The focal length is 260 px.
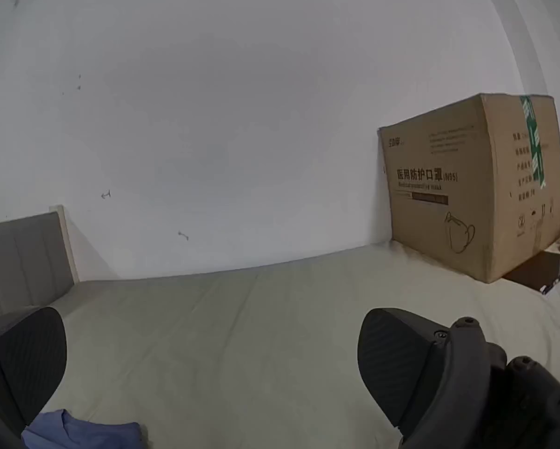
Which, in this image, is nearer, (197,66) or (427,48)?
(197,66)

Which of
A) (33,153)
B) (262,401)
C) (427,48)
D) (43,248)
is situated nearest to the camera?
(262,401)

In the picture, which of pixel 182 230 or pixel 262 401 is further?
pixel 182 230

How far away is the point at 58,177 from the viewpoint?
3.032 feet

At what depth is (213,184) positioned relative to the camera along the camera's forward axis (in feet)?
3.44

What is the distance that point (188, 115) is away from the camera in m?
0.98

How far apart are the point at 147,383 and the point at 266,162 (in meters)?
0.89

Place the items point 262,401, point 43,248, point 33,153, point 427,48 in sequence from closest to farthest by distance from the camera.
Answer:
point 262,401, point 43,248, point 33,153, point 427,48

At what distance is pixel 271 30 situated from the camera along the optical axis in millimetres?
963

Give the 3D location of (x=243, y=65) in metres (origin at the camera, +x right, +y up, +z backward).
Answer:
(-0.127, 0.670, -0.977)

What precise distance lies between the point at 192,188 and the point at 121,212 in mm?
348

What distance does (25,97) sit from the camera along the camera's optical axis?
0.80 metres

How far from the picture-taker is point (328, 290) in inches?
31.61

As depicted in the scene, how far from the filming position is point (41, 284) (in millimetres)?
735

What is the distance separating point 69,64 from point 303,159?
1237 millimetres

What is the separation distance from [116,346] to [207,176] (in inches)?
28.75

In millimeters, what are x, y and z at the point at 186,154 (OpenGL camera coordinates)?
(-379, 285, -1010)

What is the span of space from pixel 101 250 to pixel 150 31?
1.06 m

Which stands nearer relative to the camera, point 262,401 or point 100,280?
point 262,401

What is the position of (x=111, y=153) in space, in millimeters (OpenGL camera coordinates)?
(-725, 300, -955)

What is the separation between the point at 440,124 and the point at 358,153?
440mm

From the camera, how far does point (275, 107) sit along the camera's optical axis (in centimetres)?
103.1

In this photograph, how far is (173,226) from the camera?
1054mm
